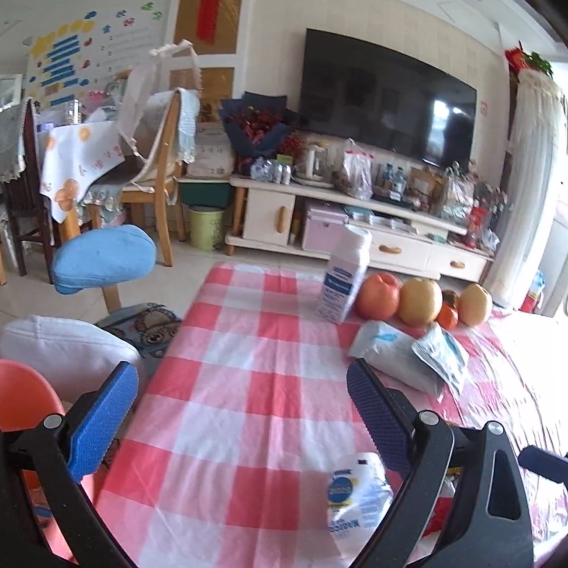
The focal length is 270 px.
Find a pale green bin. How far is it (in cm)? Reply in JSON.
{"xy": [205, 226], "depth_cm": 149.5}
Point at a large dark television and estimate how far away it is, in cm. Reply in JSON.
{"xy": [386, 91], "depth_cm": 109.6}
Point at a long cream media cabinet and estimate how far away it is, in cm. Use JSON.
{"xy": [395, 248], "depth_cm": 133.9}
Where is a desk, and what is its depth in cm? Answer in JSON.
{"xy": [243, 393], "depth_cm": 26.0}
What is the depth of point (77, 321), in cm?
29.4
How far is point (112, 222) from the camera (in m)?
1.425
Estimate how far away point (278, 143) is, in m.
1.308
